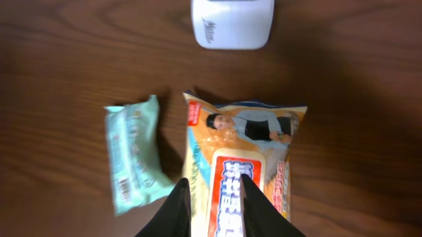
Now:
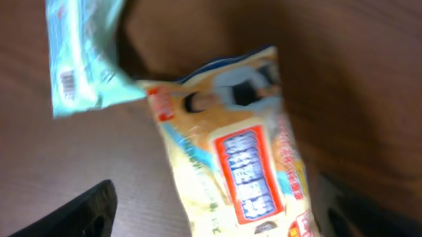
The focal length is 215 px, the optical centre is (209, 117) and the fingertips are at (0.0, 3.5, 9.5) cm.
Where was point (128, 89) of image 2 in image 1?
[166, 189]
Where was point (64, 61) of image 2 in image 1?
[120, 173]
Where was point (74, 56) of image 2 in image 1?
[126, 170]
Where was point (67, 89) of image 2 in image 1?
[124, 194]
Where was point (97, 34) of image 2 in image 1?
[139, 152]
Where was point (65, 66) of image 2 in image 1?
[121, 176]
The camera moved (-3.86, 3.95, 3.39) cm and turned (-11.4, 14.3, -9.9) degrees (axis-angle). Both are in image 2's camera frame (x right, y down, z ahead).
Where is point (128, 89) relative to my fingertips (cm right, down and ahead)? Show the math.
Same point in image 1: (166, 189)
Lens distortion: small
Without the rotation = (166, 189) rotated by (11.4, -14.3, 9.9) degrees = (100, 135)
Parallax in y = 135 - 89 = 46 px
Pixels from centre = 135 - 117 = 18 px
Depth = (focal length · move down - pixels from centre · move ahead) / parallax = (215 · 3.95 - 18 · 3.39) / 46 = (849.25 - 61.02) / 46 = 788.23 / 46 = 17.1 cm
Right of the camera = (x - centre x) · depth / focal length = (128 - 209) · 17.1 / 215 = -6.4 cm
Down from the camera = (y - centre y) · depth / focal length = (89 - 117) · 17.1 / 215 = -2.2 cm
Offset = (right, down, depth) - fingertips = (-6.4, -2.2, 17.1) - (0.0, 3.5, 9.5) = (-6.4, -5.7, 7.6) cm
Is that point where the fingertips would close? no
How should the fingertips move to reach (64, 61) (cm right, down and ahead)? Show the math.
Same point in image 1: (120, 173)
Lens distortion: small
Without the rotation = (120, 173) rotated by (11.4, -14.3, 9.9) degrees = (46, 111)
Parallax in y = 111 - 61 = 50 px
Pixels from centre = 111 - 117 = -6 px
Depth = (focal length · move down - pixels from centre · move ahead) / parallax = (215 · 3.95 - (-6) · 3.39) / 50 = (849.25 - (-20.34)) / 50 = 869.59 / 50 = 17.4 cm
Right of the camera ≈ -11.9 cm
Down from the camera ≈ -4.6 cm
Offset = (right, down, depth) - fingertips = (-11.9, -4.6, 17.4) - (0.0, 3.5, 9.5) = (-11.9, -8.1, 7.9) cm
Is that point where the fingertips would close? no
